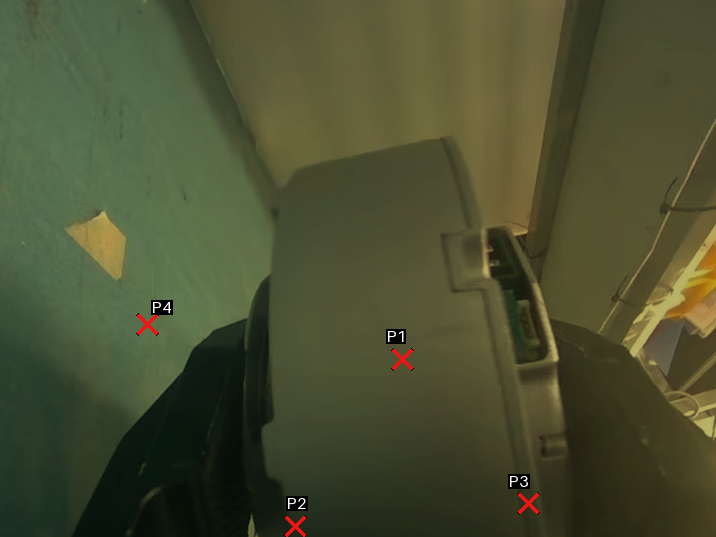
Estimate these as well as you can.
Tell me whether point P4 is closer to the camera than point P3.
no
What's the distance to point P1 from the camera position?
about 0.064 m
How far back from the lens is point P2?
about 0.062 m
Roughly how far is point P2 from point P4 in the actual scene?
about 0.150 m
